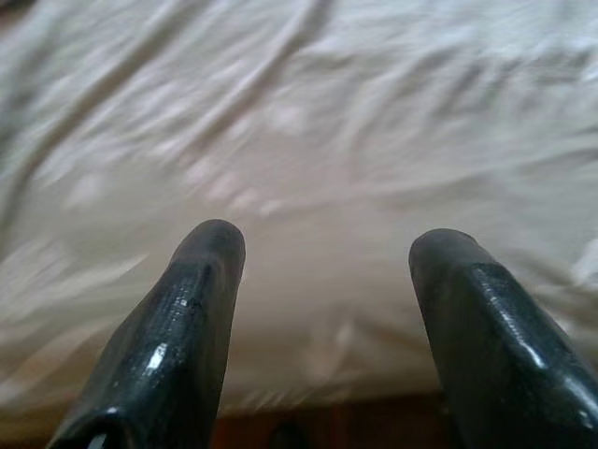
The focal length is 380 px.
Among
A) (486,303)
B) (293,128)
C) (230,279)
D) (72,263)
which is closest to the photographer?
(486,303)

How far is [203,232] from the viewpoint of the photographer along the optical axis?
94 mm

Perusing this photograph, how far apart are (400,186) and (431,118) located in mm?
80

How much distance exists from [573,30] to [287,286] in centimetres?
41.4

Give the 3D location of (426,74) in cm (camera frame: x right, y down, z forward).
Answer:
(12.7, -14.8, 37.2)

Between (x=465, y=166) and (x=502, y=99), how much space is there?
90 millimetres

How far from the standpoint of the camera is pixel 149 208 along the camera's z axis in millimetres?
311

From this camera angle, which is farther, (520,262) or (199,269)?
(520,262)

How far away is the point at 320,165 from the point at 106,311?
0.21 m

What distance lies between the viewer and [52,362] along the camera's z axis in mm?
283

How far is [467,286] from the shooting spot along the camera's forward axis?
0.235ft

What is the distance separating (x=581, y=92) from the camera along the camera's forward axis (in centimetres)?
37.6

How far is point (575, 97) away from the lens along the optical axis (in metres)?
0.37

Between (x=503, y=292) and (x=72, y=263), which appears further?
(x=72, y=263)

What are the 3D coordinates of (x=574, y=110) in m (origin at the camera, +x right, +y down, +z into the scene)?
(0.273, -0.112, 0.368)

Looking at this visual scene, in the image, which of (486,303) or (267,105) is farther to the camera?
(267,105)

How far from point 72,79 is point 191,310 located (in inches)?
14.62

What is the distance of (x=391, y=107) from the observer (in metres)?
0.36

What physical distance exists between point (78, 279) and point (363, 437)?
0.74 meters

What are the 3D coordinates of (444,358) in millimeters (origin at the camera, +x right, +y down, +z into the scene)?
(32, 29, 81)

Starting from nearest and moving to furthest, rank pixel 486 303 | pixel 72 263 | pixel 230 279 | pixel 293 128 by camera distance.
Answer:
pixel 486 303, pixel 230 279, pixel 72 263, pixel 293 128

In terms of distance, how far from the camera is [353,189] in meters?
0.33

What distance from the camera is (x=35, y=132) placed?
325mm
